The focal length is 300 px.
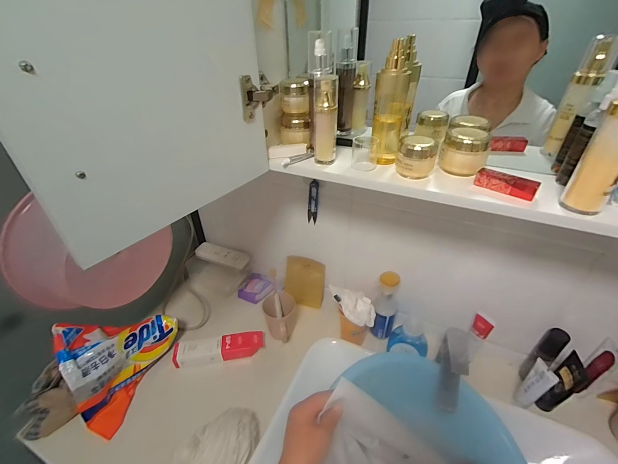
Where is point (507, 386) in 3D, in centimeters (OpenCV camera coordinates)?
(46.2, 35.9, 70.0)

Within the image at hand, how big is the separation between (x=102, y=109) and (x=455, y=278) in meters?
0.692

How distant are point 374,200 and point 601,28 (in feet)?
6.928

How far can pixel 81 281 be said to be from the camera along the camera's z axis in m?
0.539

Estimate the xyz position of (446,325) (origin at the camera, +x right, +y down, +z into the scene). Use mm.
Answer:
(320, 216, 700)

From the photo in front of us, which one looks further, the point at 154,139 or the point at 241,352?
the point at 241,352

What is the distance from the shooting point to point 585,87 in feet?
1.499

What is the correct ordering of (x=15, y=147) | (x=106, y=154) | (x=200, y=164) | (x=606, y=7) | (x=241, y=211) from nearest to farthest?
(x=15, y=147)
(x=106, y=154)
(x=200, y=164)
(x=241, y=211)
(x=606, y=7)

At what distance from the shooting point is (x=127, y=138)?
338 mm

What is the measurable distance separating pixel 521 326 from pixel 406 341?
270 millimetres

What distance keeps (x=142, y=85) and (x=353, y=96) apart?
1.306 ft

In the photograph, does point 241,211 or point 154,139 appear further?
point 241,211

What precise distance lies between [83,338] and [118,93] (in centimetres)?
55.1

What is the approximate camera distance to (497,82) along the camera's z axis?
2.953 feet

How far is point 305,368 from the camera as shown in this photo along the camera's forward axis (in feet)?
2.130

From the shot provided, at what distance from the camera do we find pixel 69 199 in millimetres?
296

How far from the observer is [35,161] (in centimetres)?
27.1

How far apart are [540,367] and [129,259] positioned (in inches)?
33.03

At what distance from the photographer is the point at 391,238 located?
2.320 ft

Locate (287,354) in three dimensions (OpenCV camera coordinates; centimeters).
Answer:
(-5.5, 30.8, 75.9)

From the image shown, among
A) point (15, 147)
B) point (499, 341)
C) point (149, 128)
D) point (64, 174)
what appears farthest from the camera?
point (499, 341)

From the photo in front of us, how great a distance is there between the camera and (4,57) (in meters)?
0.235

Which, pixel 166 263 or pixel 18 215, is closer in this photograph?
pixel 18 215
